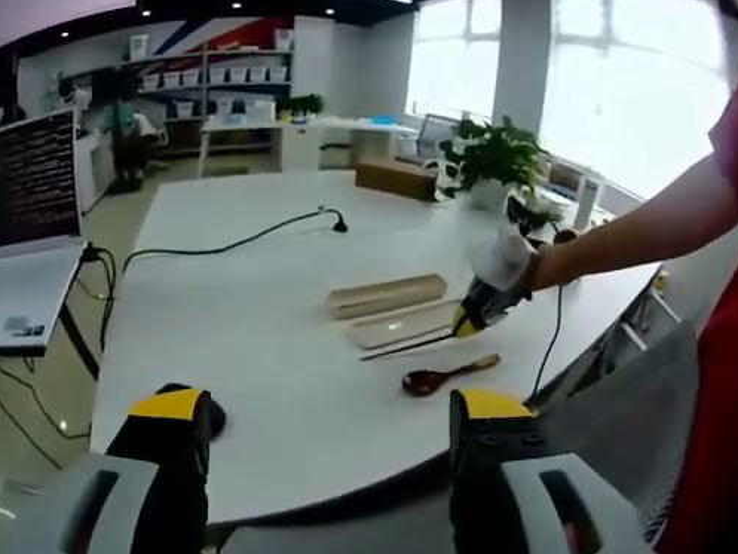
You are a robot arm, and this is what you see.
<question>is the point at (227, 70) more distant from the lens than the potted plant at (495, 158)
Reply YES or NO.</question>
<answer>YES</answer>
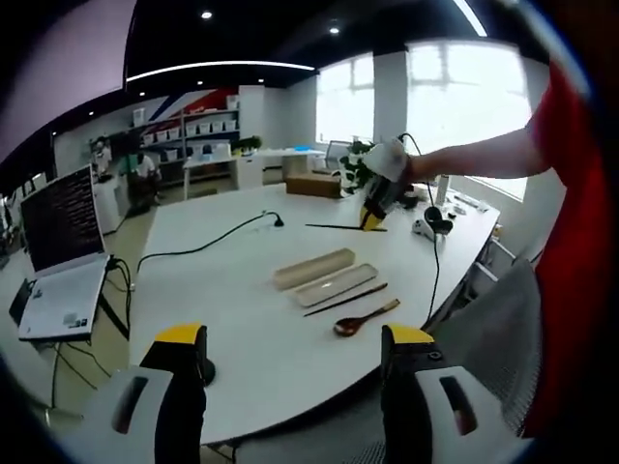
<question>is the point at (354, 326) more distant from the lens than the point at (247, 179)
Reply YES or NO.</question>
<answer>NO</answer>
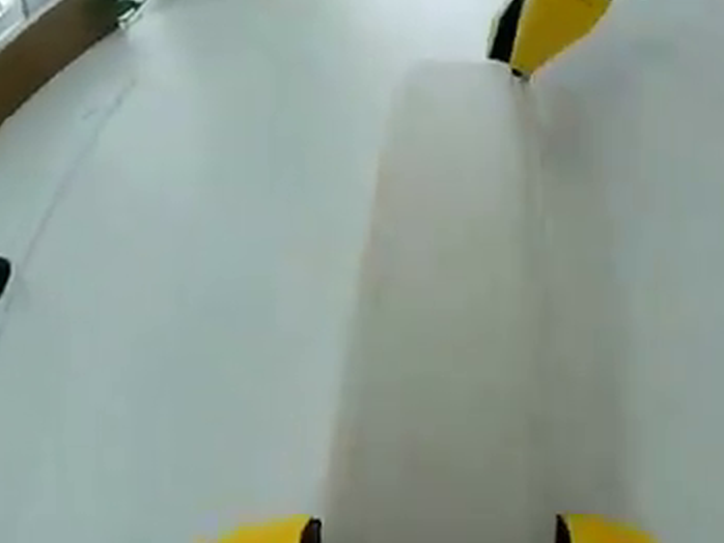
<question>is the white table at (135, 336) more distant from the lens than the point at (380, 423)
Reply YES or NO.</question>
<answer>YES</answer>
